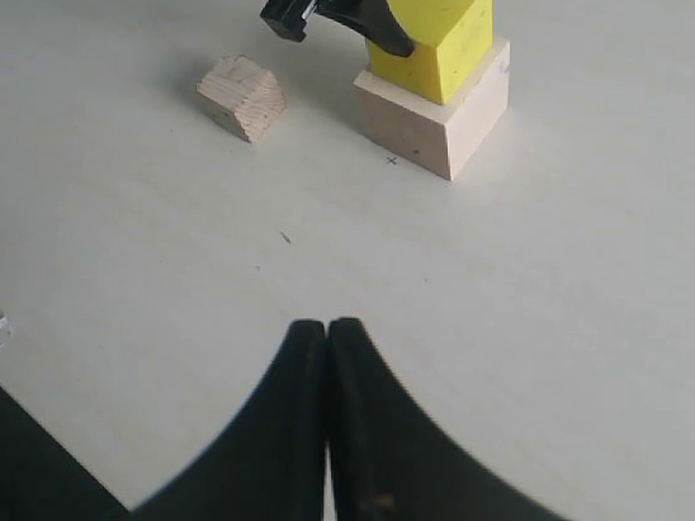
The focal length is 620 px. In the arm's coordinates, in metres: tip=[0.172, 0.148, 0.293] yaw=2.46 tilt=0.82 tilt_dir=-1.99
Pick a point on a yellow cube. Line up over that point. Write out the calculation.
Yellow cube: pixel (440, 1)
Going straight down, the gripper lands at: (443, 447)
Gap right in the picture ≈ 0.025 m
Gap up in the picture ≈ 0.251 m
Picture right, in the arm's axes = (cos(yaw), sin(yaw)) = (cos(2.46), sin(2.46)) = (-0.777, 0.630)
Picture up, in the arm's axes = (-sin(yaw), cos(yaw)) = (-0.630, -0.777)
Move = gap right · picture right + gap up · picture up = 0.025 · (-0.777, 0.630) + 0.251 · (-0.630, -0.777) = (-0.178, -0.179) m
Target = tip + move = (0.172, 0.148) + (-0.178, -0.179) = (-0.006, -0.031) m
Length of the move = √((-0.178)² + (-0.179)²) = 0.252 m
Lined up to begin with (within 0.02 m)? 0.252 ≥ 0.02, so no
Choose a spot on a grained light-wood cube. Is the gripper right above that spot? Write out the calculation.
Grained light-wood cube: pixel (435, 135)
Going straight down, the gripper lands at: (443, 447)
Gap right in the picture ≈ 0.012 m
Gap up in the picture ≈ 0.200 m
Picture right, in the arm's axes = (cos(yaw), sin(yaw)) = (cos(2.46), sin(2.46)) = (-0.777, 0.630)
Picture up, in the arm's axes = (-sin(yaw), cos(yaw)) = (-0.630, -0.777)
Move = gap right · picture right + gap up · picture up = 0.012 · (-0.777, 0.630) + 0.200 · (-0.630, -0.777) = (-0.135, -0.148) m
Target = tip + move = (0.172, 0.148) + (-0.135, -0.148) = (0.037, 0.000) m
Length of the move = √((-0.135)² + (-0.148)²) = 0.200 m
Lined up (within 0.02 m)? 0.200 ≥ 0.02, so no
